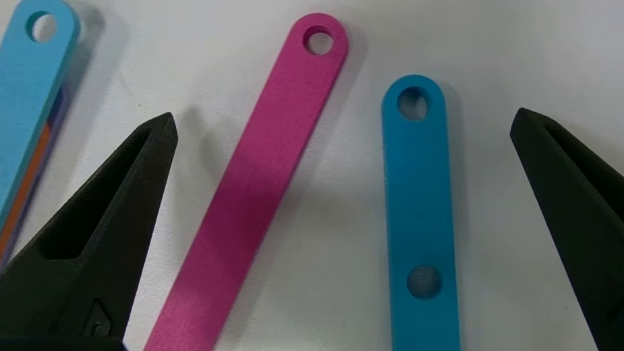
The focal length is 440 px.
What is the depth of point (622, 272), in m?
0.079
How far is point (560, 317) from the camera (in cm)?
12.6
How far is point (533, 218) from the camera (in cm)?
12.9
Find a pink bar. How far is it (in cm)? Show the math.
Location: (242, 208)
Opposite edges: (217, 189), (274, 215)
Size in pixels = √((274 - 217)² + (215 - 189)²) = 63 px
Actual size ≈ 1.9 cm
Distance from the camera = focal length × actual size / size in pixels = 440 × 1.9 / 63 = 13.3 cm
